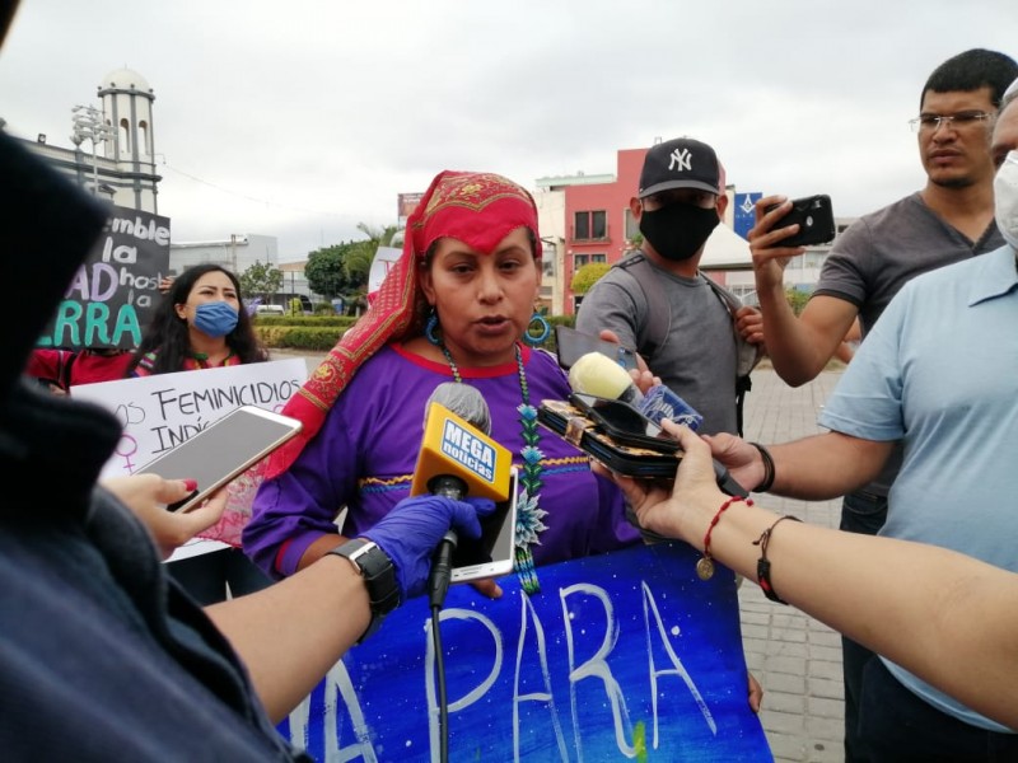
Q1. Let me know the length of the cellphone case at (605, 443). Answer in a sentence.
A1. A ruler laid along the cellphone case at (605, 443) would read about 6.1in.

Q2. longest dimension the hand holding microphone at (458, 463)
Answer in a sentence.
A2. The length of the hand holding microphone at (458, 463) is about 8.7in.

Q3. Depth to the wristwatch at (373, 577), please. Answer in a sentence.
A3. The distance from the camera to the wristwatch at (373, 577) is 32.6in.

